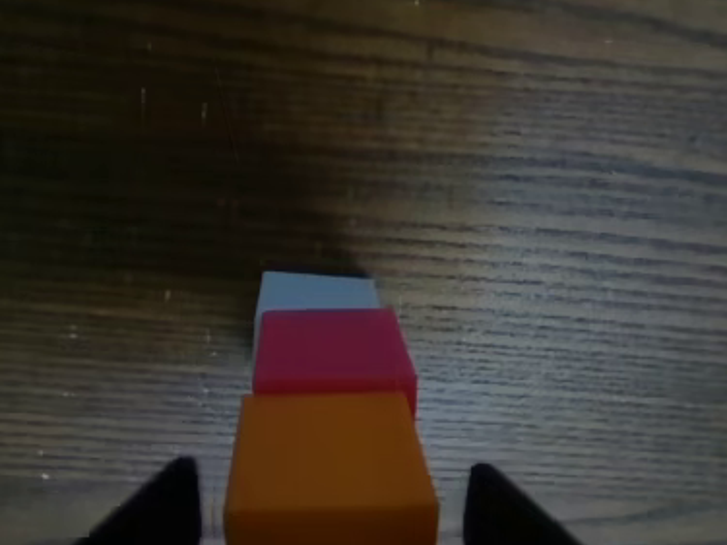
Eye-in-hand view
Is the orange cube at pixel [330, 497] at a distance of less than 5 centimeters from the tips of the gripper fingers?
yes
